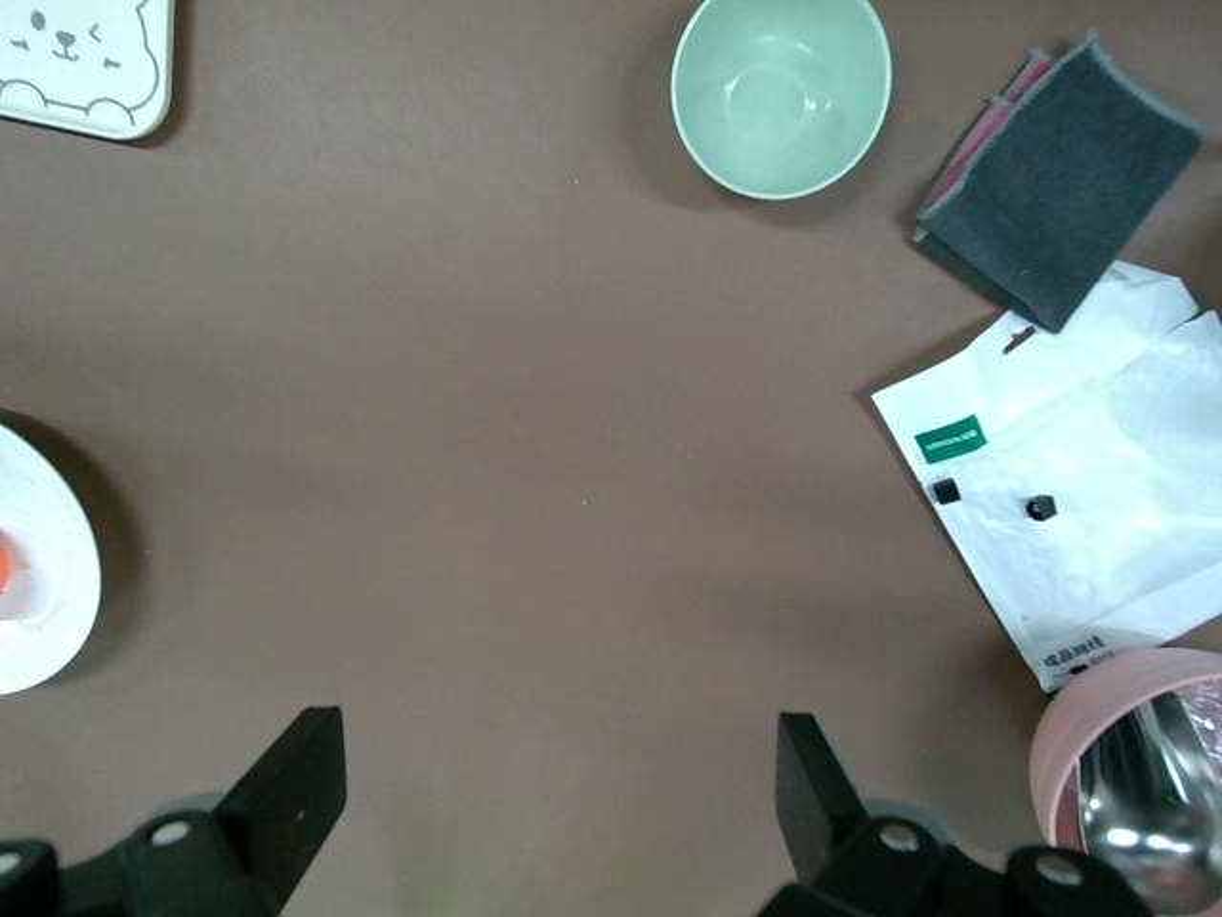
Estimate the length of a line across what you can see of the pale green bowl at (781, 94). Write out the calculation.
True size ≈ 12.1 cm
Opposite edges: (671, 100), (888, 100)
Size in pixels = 888 − 671 = 217 px
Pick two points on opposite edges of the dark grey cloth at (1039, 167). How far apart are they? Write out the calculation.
True size ≈ 12.0 cm
Opposite edges: (976, 119), (1129, 237)
Size in pixels = √((1129 − 976)² + (237 − 119)²) = 193 px
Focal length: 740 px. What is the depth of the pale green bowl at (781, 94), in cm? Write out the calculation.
Depth = focal length × true size / size in pixels = 740 × 12.1 / 217 = 41.3 cm
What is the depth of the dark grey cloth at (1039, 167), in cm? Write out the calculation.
Depth = focal length × true size / size in pixels = 740 × 12.0 / 193 = 46.0 cm
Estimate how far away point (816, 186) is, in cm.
42.3
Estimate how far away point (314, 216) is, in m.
0.483
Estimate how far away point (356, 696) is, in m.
0.568
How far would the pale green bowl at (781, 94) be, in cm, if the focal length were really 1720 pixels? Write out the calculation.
Depth = focal length × true size / size in pixels = 1720 × 12.1 / 217 = 95.9 cm
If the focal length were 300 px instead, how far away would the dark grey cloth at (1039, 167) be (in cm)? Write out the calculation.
Depth = focal length × true size / size in pixels = 300 × 12.0 / 193 = 18.7 cm
